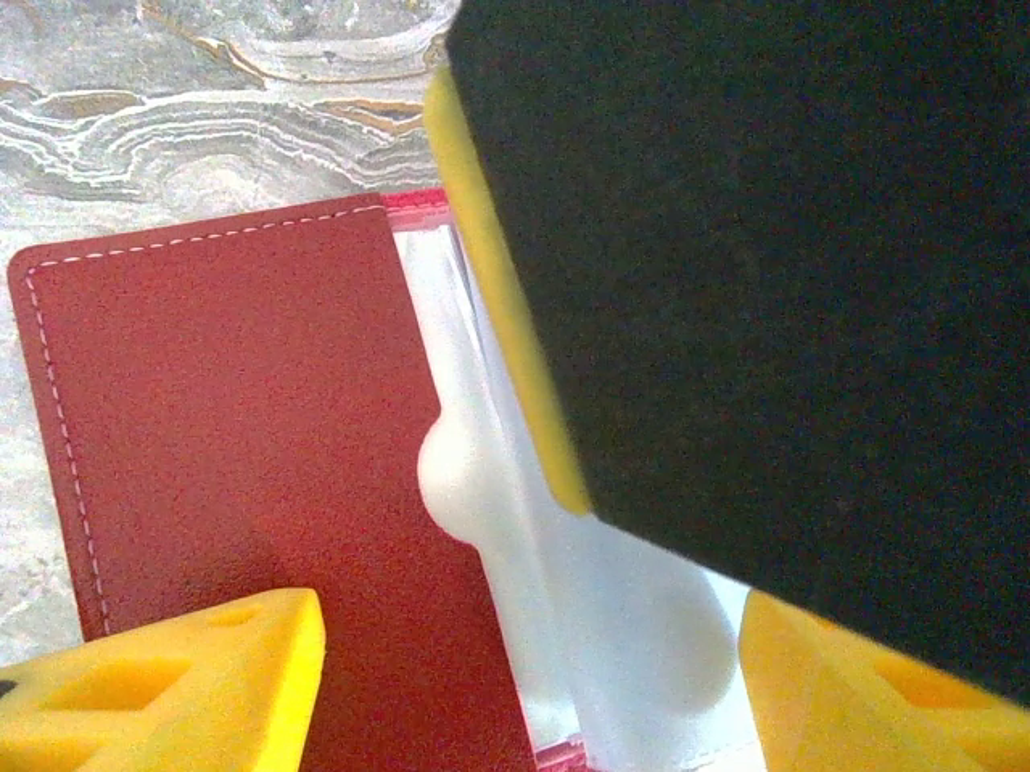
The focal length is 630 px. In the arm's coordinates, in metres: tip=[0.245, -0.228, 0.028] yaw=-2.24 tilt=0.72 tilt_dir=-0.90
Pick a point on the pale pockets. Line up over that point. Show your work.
Pale pockets: pixel (628, 644)
Going straight down, the gripper lands at: (519, 617)
Gap right in the image: about 0.017 m
Gap up in the image: about -0.004 m
Image right, in the arm's axes = (cos(yaw), sin(yaw)) = (cos(-2.24), sin(-2.24)) = (-0.620, -0.784)
Image up, in the arm's axes = (-sin(yaw), cos(yaw)) = (0.784, -0.620)
Move = gap right * image right + gap up * image up = 0.017 * (-0.620, -0.784) + (-0.004) * (0.784, -0.620) = (-0.014, -0.011) m
Goal = tip + move = (0.245, -0.228) + (-0.014, -0.011) = (0.231, -0.239) m
Length of the move = sqrt((-0.014)^2 + (-0.011)^2) = 0.018 m
Already lined up (within 0.02 m)? 0.018 < 0.02, so yes
